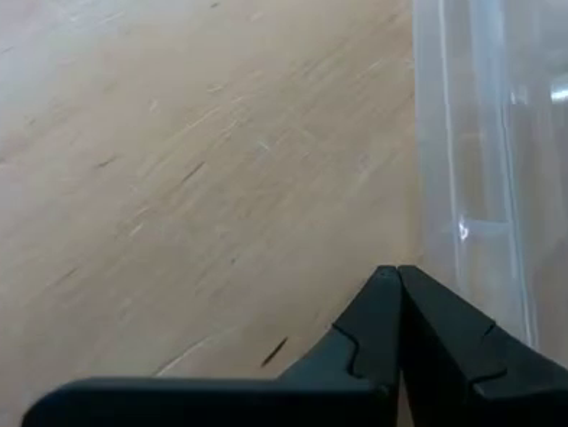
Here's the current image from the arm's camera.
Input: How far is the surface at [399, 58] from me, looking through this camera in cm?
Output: 11.8 cm
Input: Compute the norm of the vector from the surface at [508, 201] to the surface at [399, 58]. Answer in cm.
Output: 4.6 cm
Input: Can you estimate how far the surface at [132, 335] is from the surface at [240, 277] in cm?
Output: 2.4 cm
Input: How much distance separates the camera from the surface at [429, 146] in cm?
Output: 11.2 cm
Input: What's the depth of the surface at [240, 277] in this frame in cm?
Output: 10.2 cm
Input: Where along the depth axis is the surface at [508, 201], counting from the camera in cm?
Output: 11.0 cm
